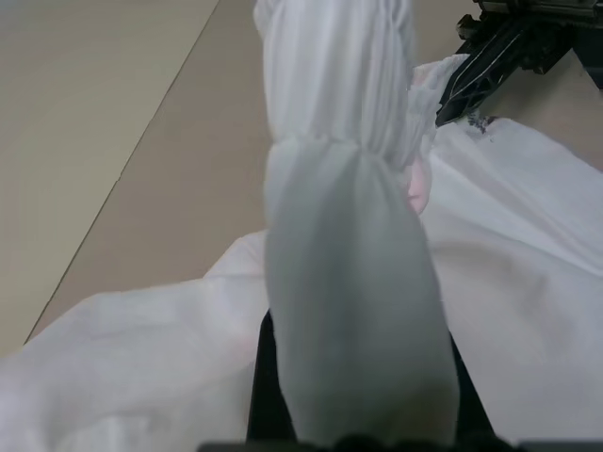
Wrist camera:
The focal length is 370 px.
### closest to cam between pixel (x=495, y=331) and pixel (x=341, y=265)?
pixel (x=341, y=265)

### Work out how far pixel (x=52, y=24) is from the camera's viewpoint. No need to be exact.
52 cm

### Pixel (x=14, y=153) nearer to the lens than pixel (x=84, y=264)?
no

